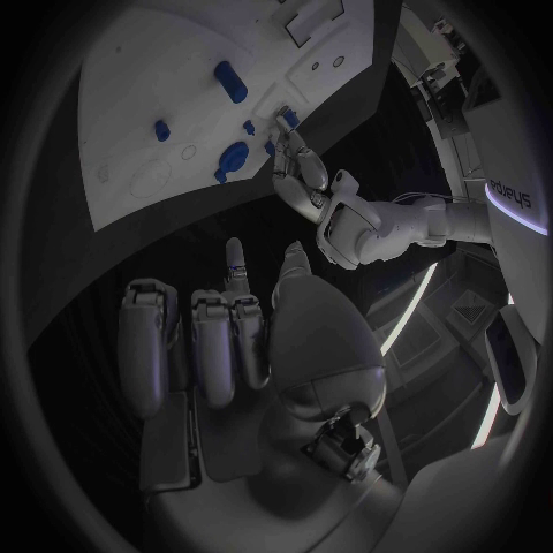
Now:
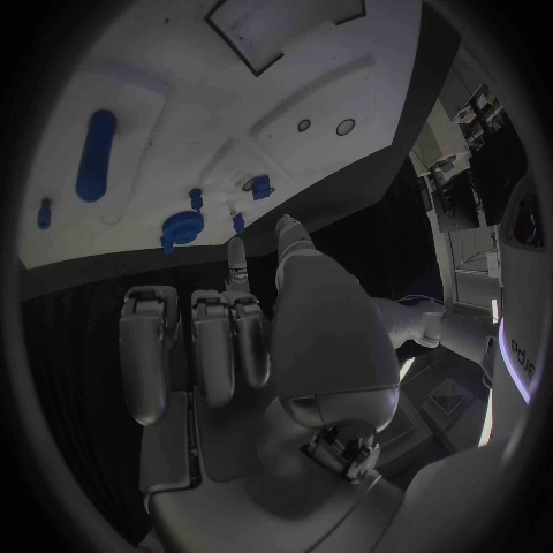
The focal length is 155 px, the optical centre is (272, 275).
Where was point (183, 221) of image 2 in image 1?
[236, 150]
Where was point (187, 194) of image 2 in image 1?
[242, 125]
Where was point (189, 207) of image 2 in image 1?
[241, 137]
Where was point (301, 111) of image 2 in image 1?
[313, 58]
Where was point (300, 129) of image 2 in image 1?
[313, 68]
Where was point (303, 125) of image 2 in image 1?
[315, 65]
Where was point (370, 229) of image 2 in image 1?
[373, 145]
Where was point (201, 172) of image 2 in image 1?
[254, 106]
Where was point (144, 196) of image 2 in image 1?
[216, 129]
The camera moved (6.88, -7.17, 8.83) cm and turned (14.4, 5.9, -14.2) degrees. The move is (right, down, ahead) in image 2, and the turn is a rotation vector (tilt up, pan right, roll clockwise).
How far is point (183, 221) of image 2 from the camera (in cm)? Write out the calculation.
Same point in image 1: (236, 150)
Lens distortion: too large to triangulate
Estimated depth: about 17.9 cm
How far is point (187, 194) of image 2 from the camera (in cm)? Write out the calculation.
Same point in image 1: (242, 125)
Lens distortion: too large to triangulate
Estimated depth: about 15.3 cm
